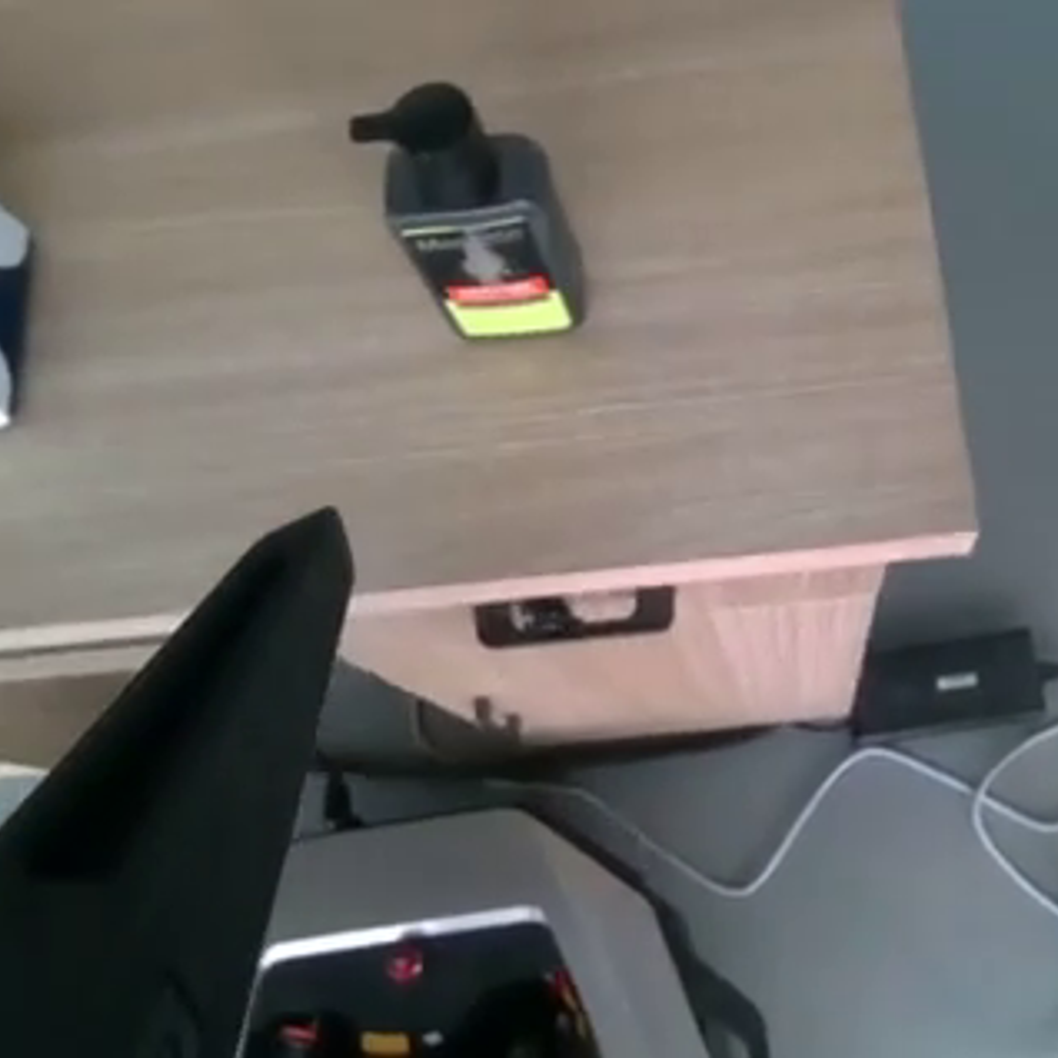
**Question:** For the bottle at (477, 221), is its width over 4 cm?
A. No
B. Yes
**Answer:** B.

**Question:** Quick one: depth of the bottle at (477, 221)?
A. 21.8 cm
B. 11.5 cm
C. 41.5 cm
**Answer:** C.

